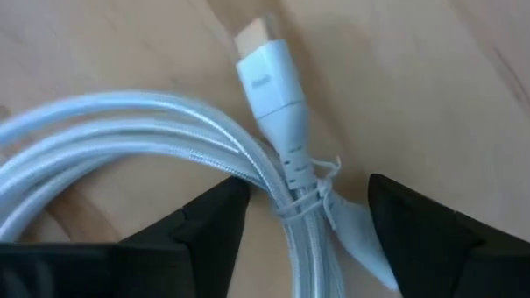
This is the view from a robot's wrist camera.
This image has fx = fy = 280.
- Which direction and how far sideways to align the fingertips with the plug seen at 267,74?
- 1.5 cm to the left
